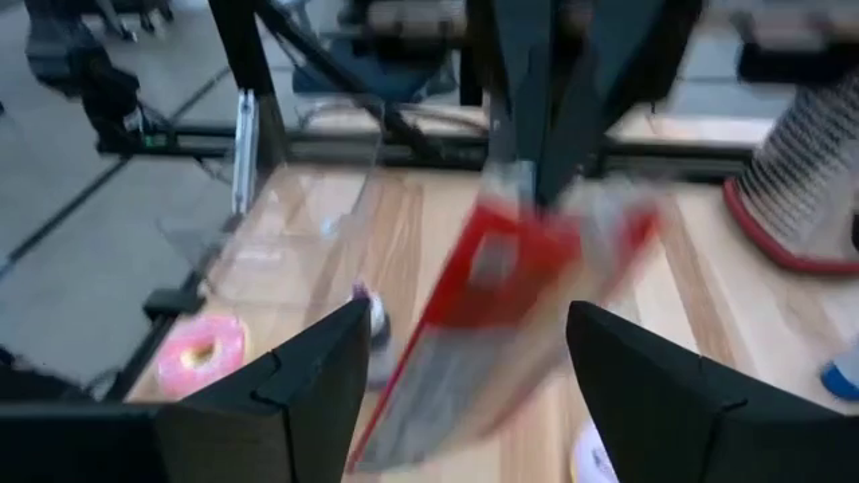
The straight-line distance between the gripper tips and the packet at x=503, y=287 is three centimetres.
